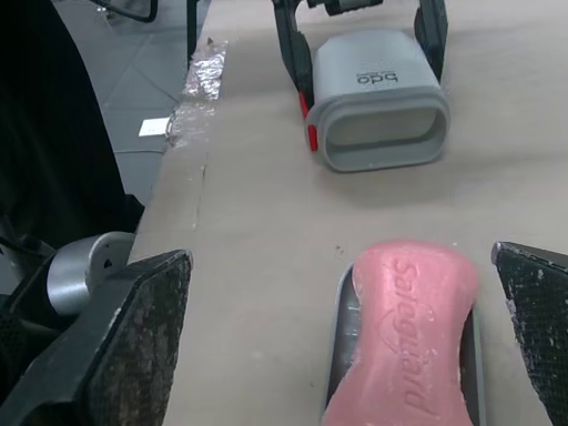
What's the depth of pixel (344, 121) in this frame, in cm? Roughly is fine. 20 cm, roughly.
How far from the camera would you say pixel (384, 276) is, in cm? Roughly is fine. It's about 15 cm away.
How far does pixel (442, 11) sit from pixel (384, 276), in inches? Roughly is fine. Roughly 6 in in a straight line.
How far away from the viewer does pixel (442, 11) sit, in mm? It's about 233 mm away.
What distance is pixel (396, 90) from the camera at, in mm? Pixel (396, 90) sits about 201 mm away.
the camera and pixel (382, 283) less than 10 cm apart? no
